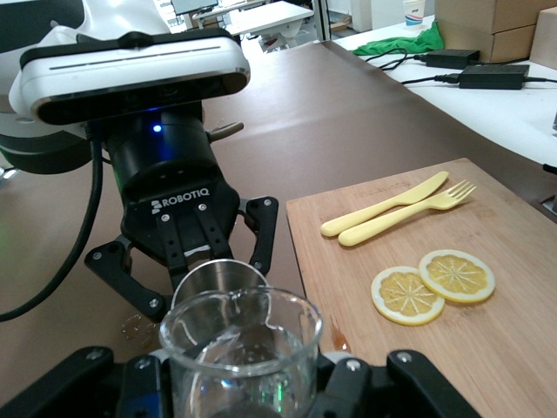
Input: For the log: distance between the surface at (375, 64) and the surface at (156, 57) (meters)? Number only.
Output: 0.859
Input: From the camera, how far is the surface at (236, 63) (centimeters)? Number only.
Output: 19.2
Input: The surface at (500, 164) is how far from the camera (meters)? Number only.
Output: 0.420
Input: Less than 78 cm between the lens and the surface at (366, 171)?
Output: Yes
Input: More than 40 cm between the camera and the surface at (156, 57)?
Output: No
